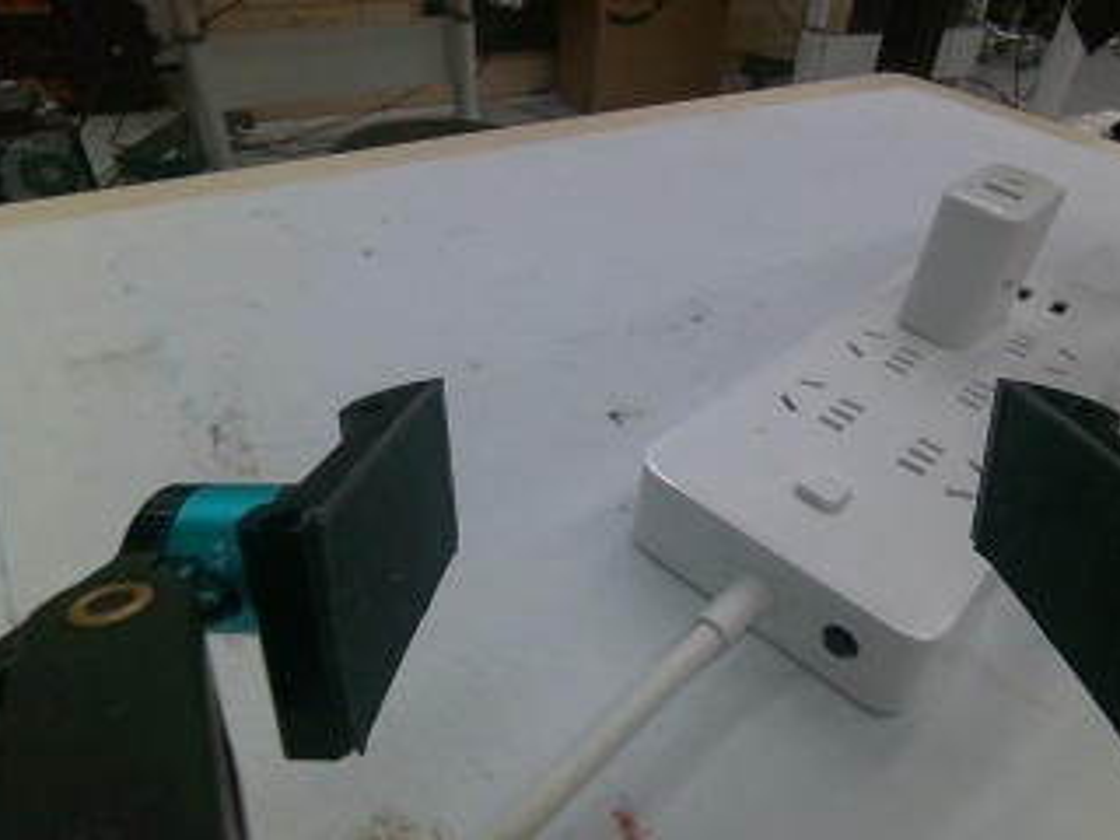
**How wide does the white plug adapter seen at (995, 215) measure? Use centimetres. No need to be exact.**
3 cm

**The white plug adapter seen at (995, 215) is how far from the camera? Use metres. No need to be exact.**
0.23 m

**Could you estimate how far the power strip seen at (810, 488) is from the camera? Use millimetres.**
193 mm

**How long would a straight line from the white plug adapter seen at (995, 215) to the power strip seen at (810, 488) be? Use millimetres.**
110 mm

